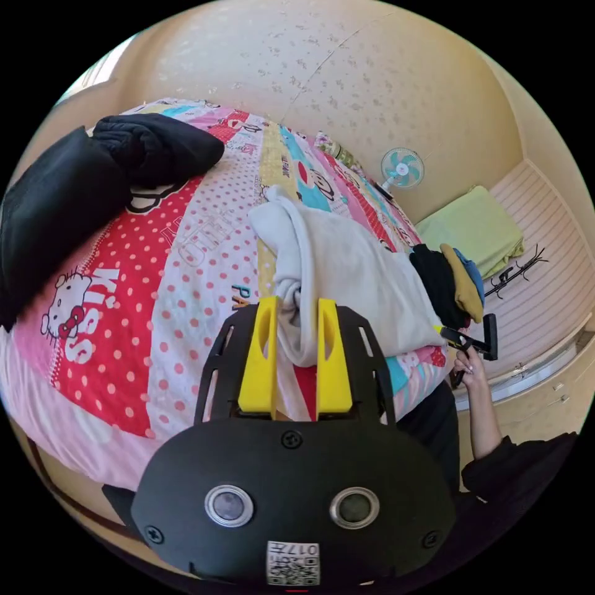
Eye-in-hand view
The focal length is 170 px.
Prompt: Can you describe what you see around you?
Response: I'm over a bed with a colorful, patterned cover, and a white garment lies at my yellow gripper tips. There is dark fabric on the left and a few folded items in black, tan and blue on the right, near a person's hand holding a black device. A fan and something covered in light green cloth are in the background.

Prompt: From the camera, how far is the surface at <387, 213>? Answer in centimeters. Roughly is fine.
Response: 110 cm

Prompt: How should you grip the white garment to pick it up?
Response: Pinch a raised fold gently and lift slowly.

